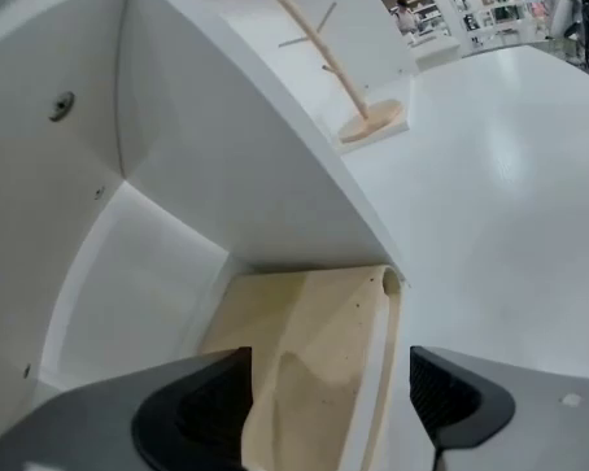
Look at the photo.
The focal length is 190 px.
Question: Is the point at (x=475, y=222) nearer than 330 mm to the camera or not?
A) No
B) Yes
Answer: B

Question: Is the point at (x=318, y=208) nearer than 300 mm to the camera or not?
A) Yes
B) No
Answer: A

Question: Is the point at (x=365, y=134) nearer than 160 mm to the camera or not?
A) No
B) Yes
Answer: A

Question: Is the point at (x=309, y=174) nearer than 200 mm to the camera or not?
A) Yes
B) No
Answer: A

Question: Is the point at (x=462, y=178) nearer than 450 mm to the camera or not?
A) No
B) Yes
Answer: B

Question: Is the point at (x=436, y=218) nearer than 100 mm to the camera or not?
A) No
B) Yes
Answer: A

